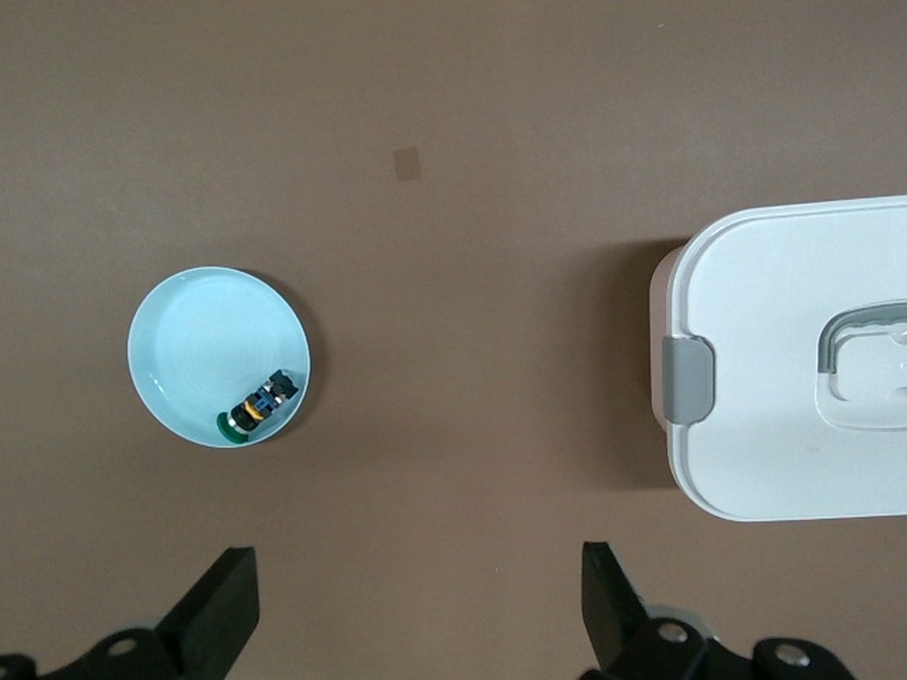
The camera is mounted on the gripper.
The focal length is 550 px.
i wonder if the light blue plate is wider than 17 in -> No.
